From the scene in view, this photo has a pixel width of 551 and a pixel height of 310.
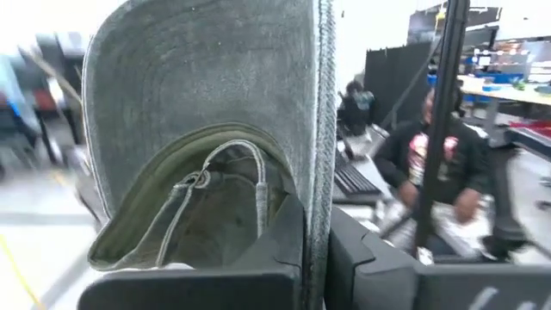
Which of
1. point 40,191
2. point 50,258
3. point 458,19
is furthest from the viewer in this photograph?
point 40,191

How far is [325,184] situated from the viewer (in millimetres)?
80

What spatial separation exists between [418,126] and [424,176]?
1.106 m

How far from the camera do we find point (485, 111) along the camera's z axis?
417.5cm

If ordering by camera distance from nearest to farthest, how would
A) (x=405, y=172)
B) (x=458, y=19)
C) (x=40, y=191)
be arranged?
(x=458, y=19) → (x=405, y=172) → (x=40, y=191)

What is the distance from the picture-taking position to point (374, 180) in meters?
1.269

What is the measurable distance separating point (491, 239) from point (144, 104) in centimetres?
95.7

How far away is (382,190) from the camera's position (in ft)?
3.850

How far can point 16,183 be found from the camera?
3560mm

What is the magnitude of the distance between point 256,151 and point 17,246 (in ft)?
10.566

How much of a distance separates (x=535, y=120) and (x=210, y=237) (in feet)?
14.644

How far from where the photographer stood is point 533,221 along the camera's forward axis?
2.620m

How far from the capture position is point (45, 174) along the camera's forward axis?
388.1 cm

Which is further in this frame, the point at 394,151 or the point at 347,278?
the point at 394,151

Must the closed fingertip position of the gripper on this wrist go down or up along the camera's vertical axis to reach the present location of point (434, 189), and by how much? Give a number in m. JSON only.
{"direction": "down", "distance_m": 0.060}

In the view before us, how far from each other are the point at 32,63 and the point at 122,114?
513.3cm

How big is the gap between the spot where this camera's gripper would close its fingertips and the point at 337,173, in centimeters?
126.7

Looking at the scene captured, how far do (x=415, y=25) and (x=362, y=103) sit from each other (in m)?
2.004

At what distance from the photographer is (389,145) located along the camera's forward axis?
174.6 centimetres

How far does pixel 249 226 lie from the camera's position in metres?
0.157

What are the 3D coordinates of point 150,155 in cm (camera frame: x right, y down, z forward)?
(-7.8, -0.2, 17.0)

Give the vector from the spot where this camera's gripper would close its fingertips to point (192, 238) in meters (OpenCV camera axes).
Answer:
(-0.059, 0.027, 0.048)

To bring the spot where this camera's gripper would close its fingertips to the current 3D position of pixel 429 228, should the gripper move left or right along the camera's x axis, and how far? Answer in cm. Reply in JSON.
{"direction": "right", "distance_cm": 40.0}

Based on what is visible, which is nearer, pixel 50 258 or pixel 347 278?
pixel 347 278

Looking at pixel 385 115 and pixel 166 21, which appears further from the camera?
pixel 385 115

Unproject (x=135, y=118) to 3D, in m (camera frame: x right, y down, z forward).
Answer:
(-0.086, -0.024, 0.168)

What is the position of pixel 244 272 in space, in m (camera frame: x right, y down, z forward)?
(-0.004, 0.014, 0.035)
